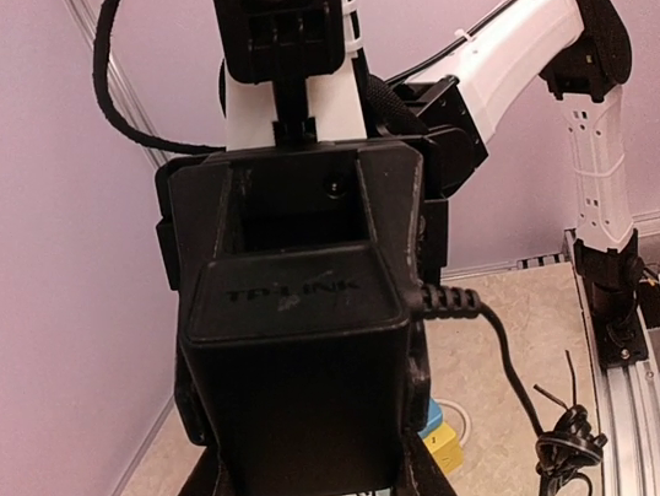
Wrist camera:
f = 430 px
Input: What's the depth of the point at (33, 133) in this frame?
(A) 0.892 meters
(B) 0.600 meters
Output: (B) 0.600 meters
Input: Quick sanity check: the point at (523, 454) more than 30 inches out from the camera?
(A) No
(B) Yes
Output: (A) No
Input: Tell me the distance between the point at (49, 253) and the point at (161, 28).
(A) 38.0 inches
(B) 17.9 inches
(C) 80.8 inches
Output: (B) 17.9 inches
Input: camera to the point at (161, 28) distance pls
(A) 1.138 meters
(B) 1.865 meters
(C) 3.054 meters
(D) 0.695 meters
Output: (D) 0.695 meters
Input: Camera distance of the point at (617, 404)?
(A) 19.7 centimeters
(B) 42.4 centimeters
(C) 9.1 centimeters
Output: (B) 42.4 centimeters
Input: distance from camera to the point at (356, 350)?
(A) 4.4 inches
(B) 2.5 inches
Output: (B) 2.5 inches
